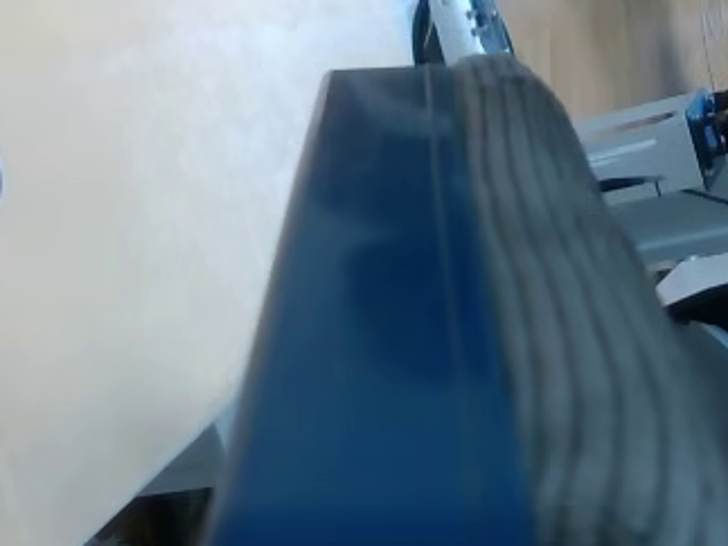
(1) How far does the spot at column 80, row 452 lie from the point of view of this shot?
A: 0.26 meters
B: 0.54 meters
Solution: B
(2) How far does the spot at column 208, row 152 lie from the point of view of this shot?
A: 0.65 meters
B: 0.40 meters
Solution: A
(3) How far does the spot at column 294, row 75 lie from the point of view of this shot?
A: 0.74 meters
B: 1.59 meters
C: 1.08 meters
Solution: A
(4) How far does the spot at column 165, row 238 lie from the point of view of this shot?
A: 0.61 meters
B: 1.57 meters
C: 0.38 meters
D: 0.98 meters
Solution: A
(5) How far does the spot at column 690, row 19 lie from the point of view of this shot?
A: 6.53 meters
B: 2.17 meters
C: 3.14 meters
D: 4.53 meters
Solution: D
(6) How far does the spot at column 12, row 53 lie from the point of view of this shot?
A: 4.89 meters
B: 0.55 meters
C: 1.13 meters
D: 2.35 meters
Solution: B
(7) How distant is the spot at column 7, row 386 from the spot at column 165, row 238?
A: 0.12 meters
B: 0.22 meters
Solution: A
